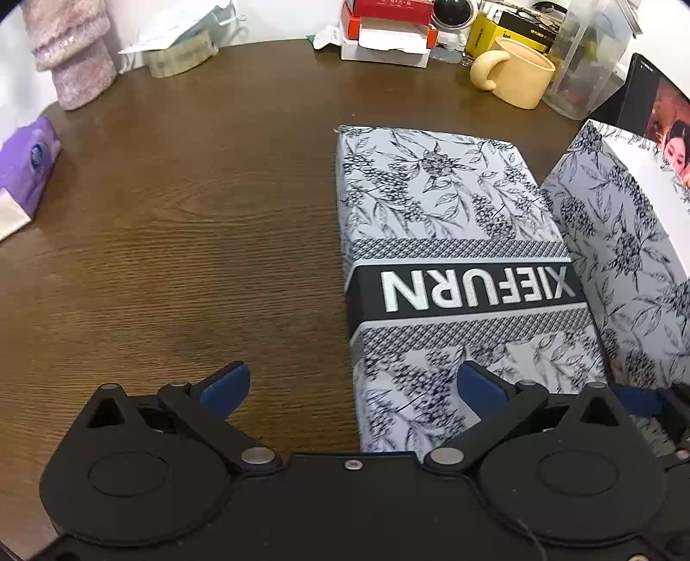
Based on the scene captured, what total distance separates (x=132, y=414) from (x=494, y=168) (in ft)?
0.875

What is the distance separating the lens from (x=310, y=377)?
0.197m

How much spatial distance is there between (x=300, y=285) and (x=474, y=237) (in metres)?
0.121

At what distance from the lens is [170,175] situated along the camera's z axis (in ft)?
0.832

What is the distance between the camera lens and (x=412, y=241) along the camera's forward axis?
0.608 feet

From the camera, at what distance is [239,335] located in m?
0.203

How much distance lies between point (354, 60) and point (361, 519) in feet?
1.624

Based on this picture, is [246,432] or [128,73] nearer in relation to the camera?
[246,432]

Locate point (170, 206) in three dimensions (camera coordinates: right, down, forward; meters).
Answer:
(-0.156, -0.070, 0.239)

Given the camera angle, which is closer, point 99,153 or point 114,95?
point 99,153

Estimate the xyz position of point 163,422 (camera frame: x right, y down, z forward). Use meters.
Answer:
(-0.056, 0.040, 0.078)

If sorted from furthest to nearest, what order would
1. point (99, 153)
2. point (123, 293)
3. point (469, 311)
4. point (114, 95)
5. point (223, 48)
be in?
point (223, 48)
point (114, 95)
point (99, 153)
point (123, 293)
point (469, 311)

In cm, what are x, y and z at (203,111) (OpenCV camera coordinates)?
(-16.9, -20.3, 29.9)

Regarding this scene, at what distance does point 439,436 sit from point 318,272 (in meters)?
0.139

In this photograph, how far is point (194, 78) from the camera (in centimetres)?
33.2

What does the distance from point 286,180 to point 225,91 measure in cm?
18.7

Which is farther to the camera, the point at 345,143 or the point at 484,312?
the point at 345,143

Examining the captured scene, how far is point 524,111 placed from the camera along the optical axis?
0.383 metres

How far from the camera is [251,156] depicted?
0.893 ft

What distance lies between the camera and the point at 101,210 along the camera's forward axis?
230 mm

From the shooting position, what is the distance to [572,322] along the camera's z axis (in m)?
0.169

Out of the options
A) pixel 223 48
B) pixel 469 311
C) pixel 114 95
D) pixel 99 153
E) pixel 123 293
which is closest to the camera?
pixel 469 311

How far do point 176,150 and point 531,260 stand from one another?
329 mm
